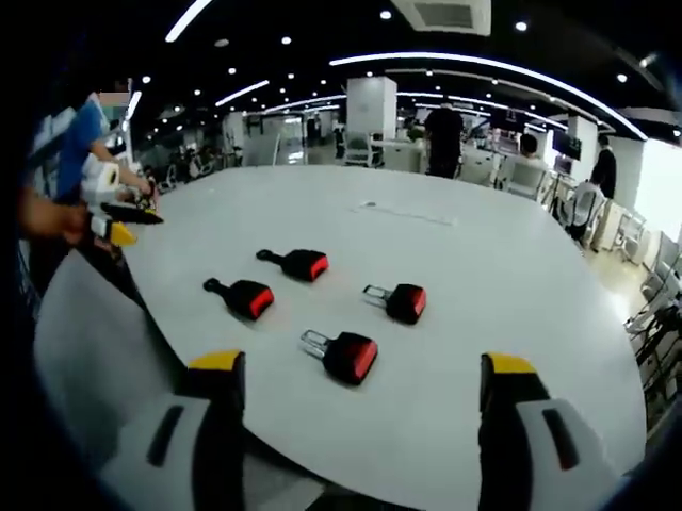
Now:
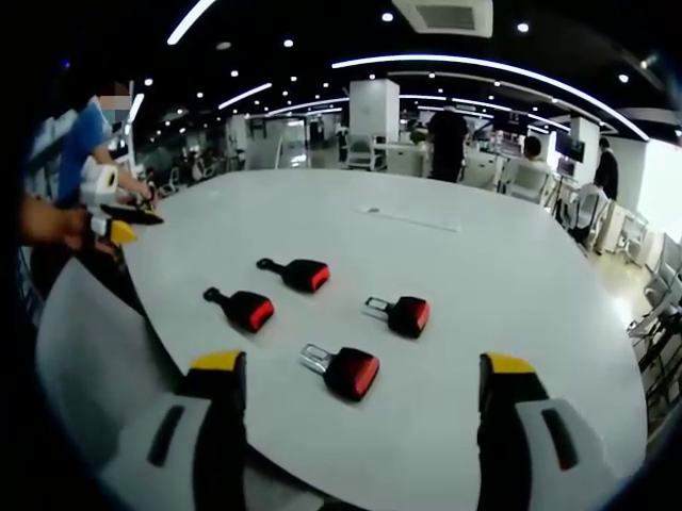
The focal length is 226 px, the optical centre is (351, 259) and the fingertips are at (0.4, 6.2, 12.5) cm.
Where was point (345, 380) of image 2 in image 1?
[345, 364]
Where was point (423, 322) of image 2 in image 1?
[420, 308]
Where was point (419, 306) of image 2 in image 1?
[416, 292]
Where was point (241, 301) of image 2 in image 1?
[241, 290]
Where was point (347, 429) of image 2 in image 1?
[347, 413]
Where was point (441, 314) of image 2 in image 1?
[438, 302]
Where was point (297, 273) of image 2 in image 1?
[296, 262]
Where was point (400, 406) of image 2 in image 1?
[398, 390]
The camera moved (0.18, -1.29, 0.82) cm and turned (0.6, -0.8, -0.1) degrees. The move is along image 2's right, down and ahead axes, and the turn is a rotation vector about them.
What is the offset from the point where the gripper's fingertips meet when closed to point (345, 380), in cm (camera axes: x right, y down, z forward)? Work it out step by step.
Match in image 1: (345, 364)
Lens distortion: too large to triangulate
Depth ≈ 20.1 cm
Right of the camera ≈ -0.5 cm
Down from the camera ≈ 12.1 cm
From the fingertips = (right, down, depth) - fingertips = (-0.5, 12.1, 20.1) - (0.4, 6.2, 12.5) = (-0.9, 5.9, 7.6) cm
If I closed now, would that point be between the fingertips? no
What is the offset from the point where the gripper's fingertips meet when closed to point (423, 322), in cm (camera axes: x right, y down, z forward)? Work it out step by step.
Match in image 1: (420, 308)
Lens distortion: too large to triangulate
Depth ≈ 27.4 cm
Right of the camera ≈ 9.4 cm
Down from the camera ≈ 8.2 cm
From the fingertips = (right, down, depth) - fingertips = (9.4, 8.2, 27.4) - (0.4, 6.2, 12.5) = (9.0, 2.0, 14.9) cm
If I closed now, would that point be between the fingertips? no
